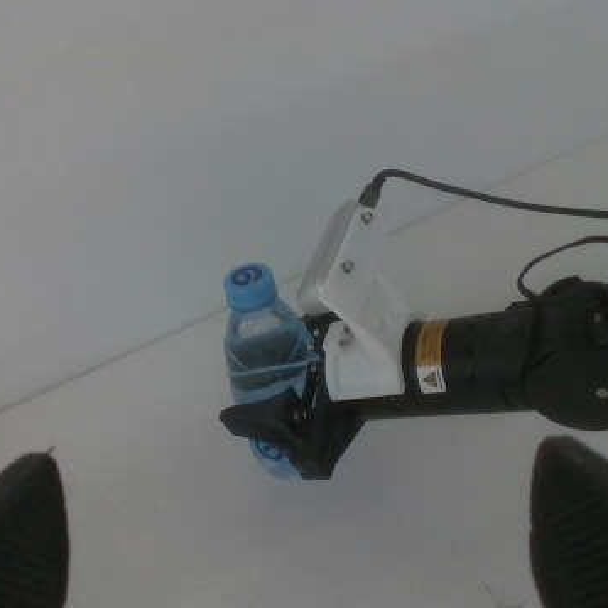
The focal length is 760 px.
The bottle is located 33.0 cm from the end effector's fingertips.
